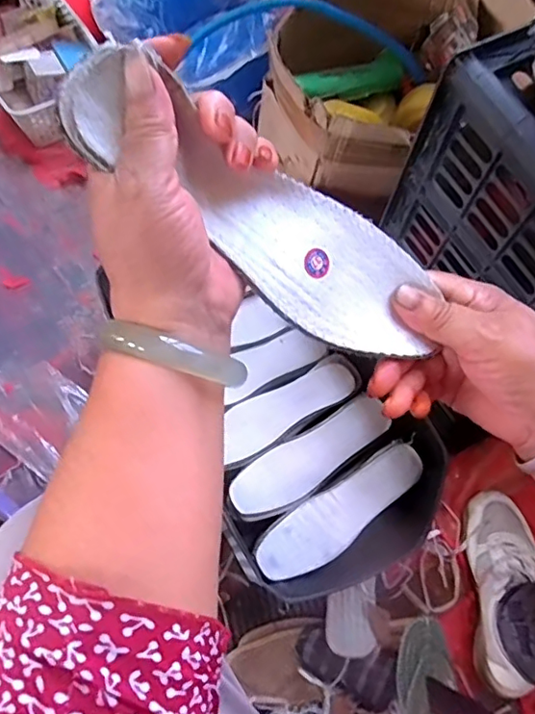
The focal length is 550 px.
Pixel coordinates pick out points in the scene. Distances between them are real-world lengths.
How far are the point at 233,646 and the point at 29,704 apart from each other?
527mm

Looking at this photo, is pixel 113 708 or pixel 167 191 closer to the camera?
pixel 113 708

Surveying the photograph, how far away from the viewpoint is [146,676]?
21.4cm

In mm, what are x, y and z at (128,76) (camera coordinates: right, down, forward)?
(-60, -121, 236)

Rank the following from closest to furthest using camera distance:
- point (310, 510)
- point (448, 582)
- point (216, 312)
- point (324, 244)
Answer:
1. point (216, 312)
2. point (324, 244)
3. point (310, 510)
4. point (448, 582)

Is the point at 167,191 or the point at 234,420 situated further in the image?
the point at 234,420

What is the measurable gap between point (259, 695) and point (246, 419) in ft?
1.091

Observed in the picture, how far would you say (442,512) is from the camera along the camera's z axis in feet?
2.507

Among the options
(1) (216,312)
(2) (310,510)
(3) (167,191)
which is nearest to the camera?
(3) (167,191)

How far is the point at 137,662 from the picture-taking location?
21.4cm

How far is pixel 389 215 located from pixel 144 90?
1.484ft

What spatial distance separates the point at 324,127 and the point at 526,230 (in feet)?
1.088

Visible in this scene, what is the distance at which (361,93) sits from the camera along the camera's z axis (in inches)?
32.48

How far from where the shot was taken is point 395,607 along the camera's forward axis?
2.304 ft

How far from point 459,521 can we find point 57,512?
0.654m

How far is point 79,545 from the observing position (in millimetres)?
220

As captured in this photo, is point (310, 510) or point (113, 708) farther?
point (310, 510)

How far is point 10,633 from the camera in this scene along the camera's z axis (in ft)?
0.708

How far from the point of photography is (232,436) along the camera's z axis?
2.354 ft

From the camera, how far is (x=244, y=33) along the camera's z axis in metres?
0.847

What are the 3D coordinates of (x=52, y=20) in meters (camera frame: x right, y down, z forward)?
(-0.403, -0.631, 1.027)

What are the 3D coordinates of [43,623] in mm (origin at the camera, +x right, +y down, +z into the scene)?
(-87, 103, 212)

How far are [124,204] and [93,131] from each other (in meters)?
0.040
